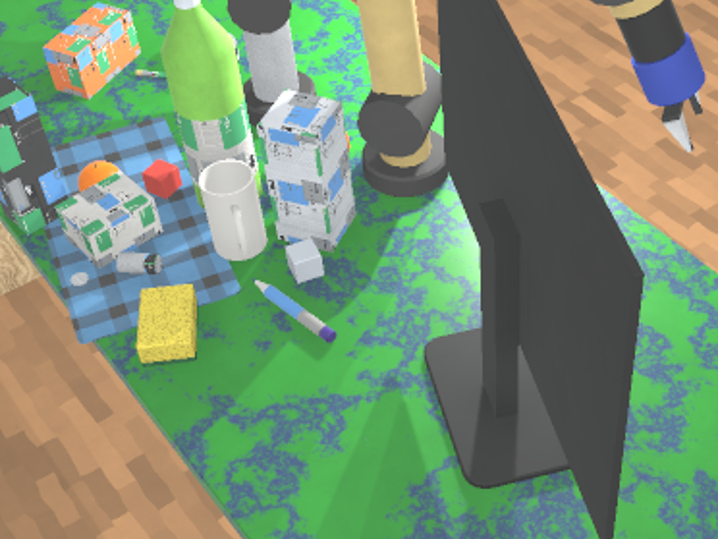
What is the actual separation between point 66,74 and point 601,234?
1144 millimetres

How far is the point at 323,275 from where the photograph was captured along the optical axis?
1504mm

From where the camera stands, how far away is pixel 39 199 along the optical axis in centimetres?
158.7

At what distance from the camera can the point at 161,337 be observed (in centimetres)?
140.3

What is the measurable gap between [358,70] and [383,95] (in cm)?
31.6

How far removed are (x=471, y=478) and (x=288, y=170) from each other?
1.468ft

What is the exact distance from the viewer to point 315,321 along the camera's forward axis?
142.8 cm

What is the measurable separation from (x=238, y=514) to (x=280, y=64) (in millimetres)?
679

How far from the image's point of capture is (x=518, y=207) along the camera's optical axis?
1.110 metres

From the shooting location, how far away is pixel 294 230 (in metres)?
1.534

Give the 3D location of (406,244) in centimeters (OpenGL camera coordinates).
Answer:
(6.1, 3.2, -153.2)

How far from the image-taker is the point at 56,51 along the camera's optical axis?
5.821 feet

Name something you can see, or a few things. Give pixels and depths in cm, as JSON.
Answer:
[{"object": "sponge", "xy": [166, 325], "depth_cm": 141.6}, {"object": "box", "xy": [109, 219], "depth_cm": 152.2}, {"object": "cube", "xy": [161, 178], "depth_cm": 161.0}, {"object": "mug", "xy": [232, 211], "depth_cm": 146.0}]

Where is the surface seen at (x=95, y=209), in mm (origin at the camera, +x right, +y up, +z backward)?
(-332, 75, -1538)

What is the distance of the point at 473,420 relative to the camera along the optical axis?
4.293 feet
